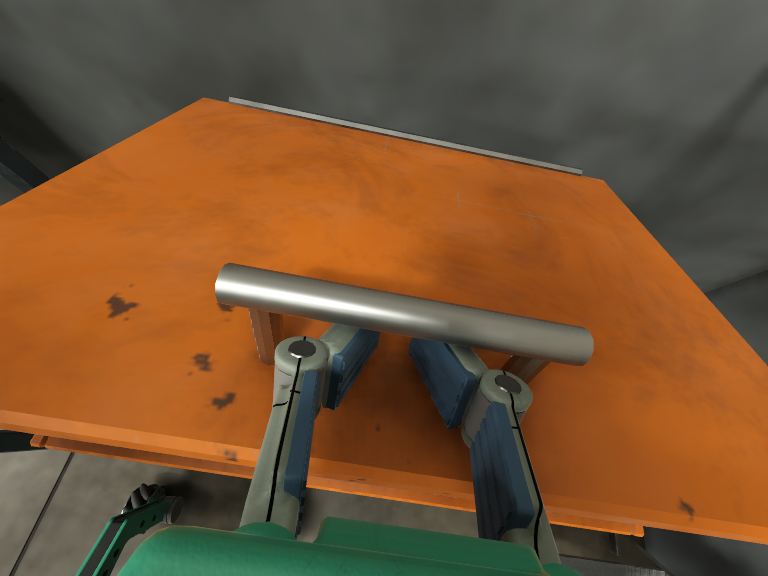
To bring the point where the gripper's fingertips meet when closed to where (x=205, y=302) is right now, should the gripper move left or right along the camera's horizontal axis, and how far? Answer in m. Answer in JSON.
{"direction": "left", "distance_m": 0.089}

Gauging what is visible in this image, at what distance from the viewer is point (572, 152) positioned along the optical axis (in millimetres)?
585

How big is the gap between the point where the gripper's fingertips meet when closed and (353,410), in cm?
3.3

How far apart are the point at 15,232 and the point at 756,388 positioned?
390 millimetres

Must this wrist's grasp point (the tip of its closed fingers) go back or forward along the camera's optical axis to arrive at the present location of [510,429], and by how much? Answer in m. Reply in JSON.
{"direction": "back", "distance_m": 0.047}

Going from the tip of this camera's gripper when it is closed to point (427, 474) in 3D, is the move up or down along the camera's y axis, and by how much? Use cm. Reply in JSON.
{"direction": "down", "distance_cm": 4.5}

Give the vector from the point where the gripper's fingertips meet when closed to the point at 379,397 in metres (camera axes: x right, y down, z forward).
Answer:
(-0.007, 0.024, 0.002)

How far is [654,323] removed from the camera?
0.187 m

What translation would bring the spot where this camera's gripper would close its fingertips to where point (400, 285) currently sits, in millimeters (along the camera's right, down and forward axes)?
(4, -22, 49)

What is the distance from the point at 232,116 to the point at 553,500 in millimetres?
368

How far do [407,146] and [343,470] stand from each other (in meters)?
0.297

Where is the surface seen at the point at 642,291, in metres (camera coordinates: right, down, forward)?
(0.173, 0.002, 0.208)

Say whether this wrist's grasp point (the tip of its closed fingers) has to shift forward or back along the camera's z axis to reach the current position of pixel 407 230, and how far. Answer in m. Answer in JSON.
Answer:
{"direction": "forward", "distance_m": 0.088}

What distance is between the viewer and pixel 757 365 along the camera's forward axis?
0.578 ft

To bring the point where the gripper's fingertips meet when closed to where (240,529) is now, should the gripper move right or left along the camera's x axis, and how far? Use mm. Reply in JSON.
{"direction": "left", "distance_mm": 28}

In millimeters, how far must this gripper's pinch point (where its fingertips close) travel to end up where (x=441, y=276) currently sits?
72

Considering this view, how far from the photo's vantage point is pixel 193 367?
12.3cm

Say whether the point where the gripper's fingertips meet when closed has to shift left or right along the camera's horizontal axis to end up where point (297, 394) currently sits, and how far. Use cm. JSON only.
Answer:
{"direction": "left", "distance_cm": 2.6}

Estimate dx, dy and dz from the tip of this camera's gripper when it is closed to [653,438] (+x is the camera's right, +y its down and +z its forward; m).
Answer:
(0.111, 0.044, 0.009)

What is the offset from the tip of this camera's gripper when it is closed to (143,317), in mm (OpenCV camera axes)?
(-110, -8, 9)
